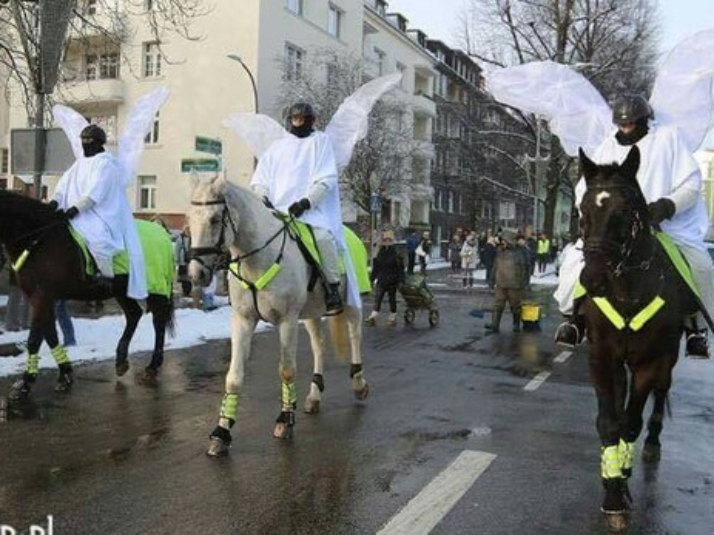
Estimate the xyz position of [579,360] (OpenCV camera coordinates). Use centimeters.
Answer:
(329, 137, 1157)

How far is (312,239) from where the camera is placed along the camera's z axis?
263 inches

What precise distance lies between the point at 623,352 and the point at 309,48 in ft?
125

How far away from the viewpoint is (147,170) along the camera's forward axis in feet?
128

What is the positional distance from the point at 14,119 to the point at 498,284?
37.6 m

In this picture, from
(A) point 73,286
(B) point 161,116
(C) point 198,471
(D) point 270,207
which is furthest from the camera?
(B) point 161,116

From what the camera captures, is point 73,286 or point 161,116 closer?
point 73,286

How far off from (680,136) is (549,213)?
33038 millimetres

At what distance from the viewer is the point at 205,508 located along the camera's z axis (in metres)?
4.54

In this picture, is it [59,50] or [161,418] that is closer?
[161,418]

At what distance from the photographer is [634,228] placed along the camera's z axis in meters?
4.50

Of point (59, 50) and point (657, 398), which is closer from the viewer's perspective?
point (657, 398)

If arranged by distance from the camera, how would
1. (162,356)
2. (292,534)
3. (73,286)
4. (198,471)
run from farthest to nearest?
(162,356) → (73,286) → (198,471) → (292,534)

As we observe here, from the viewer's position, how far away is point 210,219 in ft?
17.2

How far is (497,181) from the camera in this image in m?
44.3

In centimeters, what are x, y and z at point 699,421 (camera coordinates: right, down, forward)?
(332, 150, 762)

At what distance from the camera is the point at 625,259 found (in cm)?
453

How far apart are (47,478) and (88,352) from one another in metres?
5.63

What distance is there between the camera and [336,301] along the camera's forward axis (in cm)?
677

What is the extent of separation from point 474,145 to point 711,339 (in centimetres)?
3232

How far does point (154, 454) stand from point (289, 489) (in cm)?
131

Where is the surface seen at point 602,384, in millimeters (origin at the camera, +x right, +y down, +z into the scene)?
(1549, 742, 4941)

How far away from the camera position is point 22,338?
36.9ft
